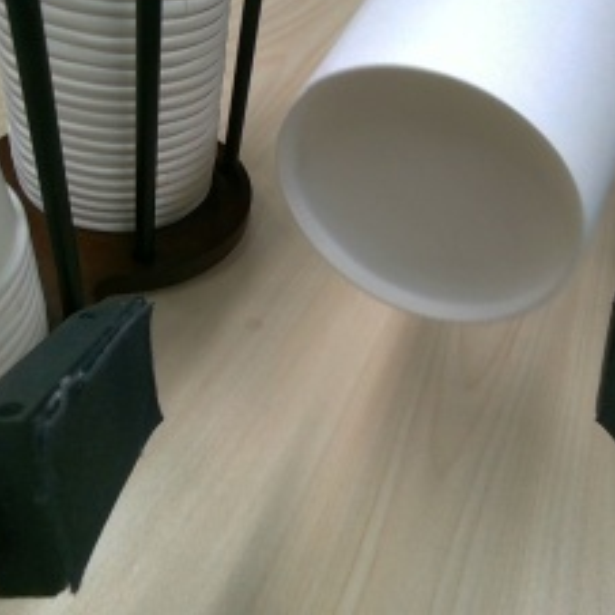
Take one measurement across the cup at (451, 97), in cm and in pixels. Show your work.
Physical span ~ 5.0 cm
Opposite edges: (333, 48), (614, 166)
Span in pixels = sqrt((614 - 333)**2 + (166 - 48)**2) = 305 px
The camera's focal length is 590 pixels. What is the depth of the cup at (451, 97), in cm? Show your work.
Distance = focal length * physical span / span in pixels = 590 * 5.0 / 305 = 9.7 cm
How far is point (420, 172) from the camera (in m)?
0.099
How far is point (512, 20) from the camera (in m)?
0.091
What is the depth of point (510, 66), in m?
0.087
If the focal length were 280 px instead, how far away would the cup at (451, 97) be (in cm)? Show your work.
Distance = focal length * physical span / span in pixels = 280 * 5.0 / 305 = 4.6 cm
